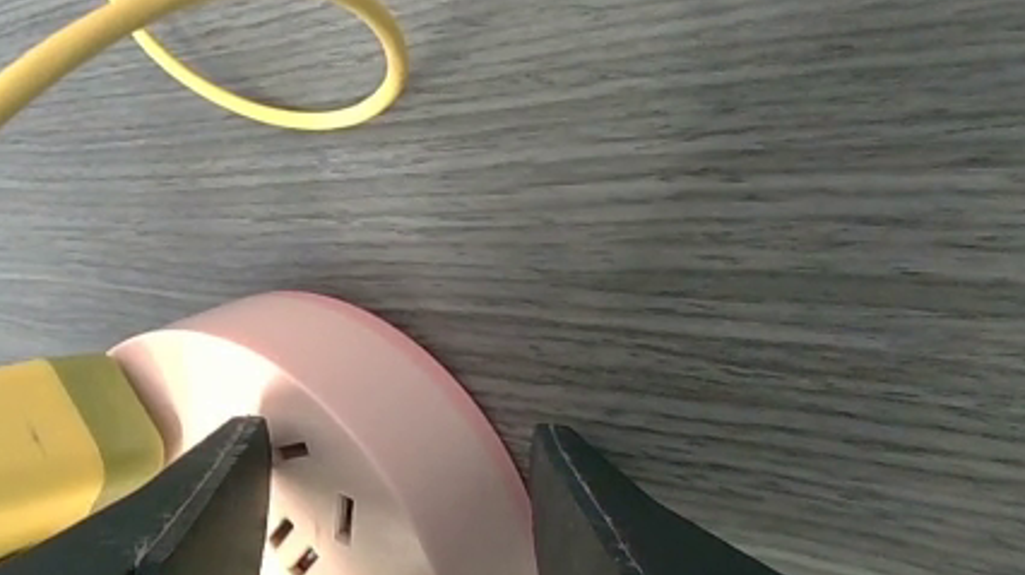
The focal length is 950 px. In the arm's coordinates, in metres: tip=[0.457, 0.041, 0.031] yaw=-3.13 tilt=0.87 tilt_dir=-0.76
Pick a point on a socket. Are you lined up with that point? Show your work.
Socket: at (400, 561)
Where the gripper would land if it went straight down: (399, 439)
Error right in the image ≈ 0.009 m
Error up in the image ≈ -0.013 m
Image right, in the arm's axes = (cos(yaw), sin(yaw)) = (cos(-3.13), sin(-3.13)) = (-1.000, -0.012)
Image up, in the arm's axes = (-sin(yaw), cos(yaw)) = (0.012, -1.000)
Move = error right × image right + error up × image up = 0.009 × (-1.000, -0.012) + (-0.013) × (0.012, -1.000) = (-0.009, 0.013) m
New position = tip + move = (0.457, 0.041) + (-0.009, 0.013) = (0.448, 0.054) m
Length of the move = √((-0.009)² + 0.013²) = 0.016 m
Lined up (within 0.02 m)? 0.016 < 0.02, so yes
